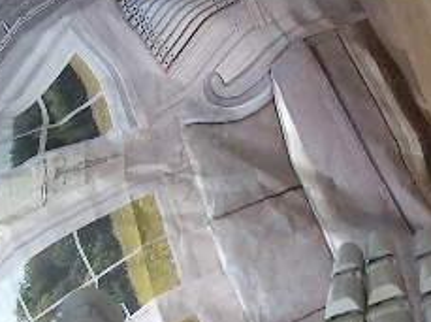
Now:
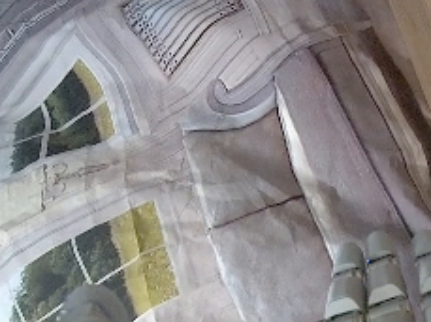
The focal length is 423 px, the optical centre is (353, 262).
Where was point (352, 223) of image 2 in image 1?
[350, 212]
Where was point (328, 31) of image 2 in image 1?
[323, 23]
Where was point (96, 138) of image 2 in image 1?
[95, 132]
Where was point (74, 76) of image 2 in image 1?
[71, 70]
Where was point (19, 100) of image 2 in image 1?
[17, 95]
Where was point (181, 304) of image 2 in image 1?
[183, 293]
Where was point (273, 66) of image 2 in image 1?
[270, 59]
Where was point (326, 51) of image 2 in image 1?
[322, 43]
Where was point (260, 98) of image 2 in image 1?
[257, 91]
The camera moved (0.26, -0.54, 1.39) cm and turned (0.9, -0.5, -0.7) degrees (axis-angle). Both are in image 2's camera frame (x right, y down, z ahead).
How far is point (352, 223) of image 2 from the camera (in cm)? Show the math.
Match in image 1: (350, 212)
Lens distortion: small, but non-square pixels can throw off triangulation
Depth ≈ 60.8 cm
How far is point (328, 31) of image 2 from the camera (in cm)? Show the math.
Match in image 1: (323, 23)
Lens distortion: small, but non-square pixels can throw off triangulation
Depth ≈ 64.9 cm
